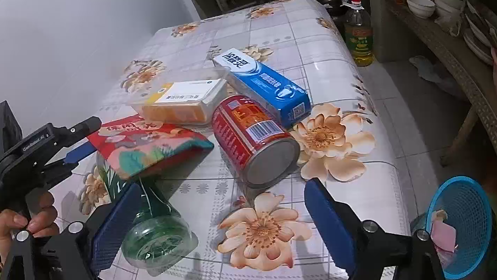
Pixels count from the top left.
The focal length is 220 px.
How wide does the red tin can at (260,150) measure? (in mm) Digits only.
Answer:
56
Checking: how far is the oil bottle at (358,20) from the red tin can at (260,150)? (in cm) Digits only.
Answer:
98.6
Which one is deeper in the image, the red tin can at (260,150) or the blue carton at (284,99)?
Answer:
blue carton
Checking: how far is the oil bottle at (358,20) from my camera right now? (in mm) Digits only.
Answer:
763
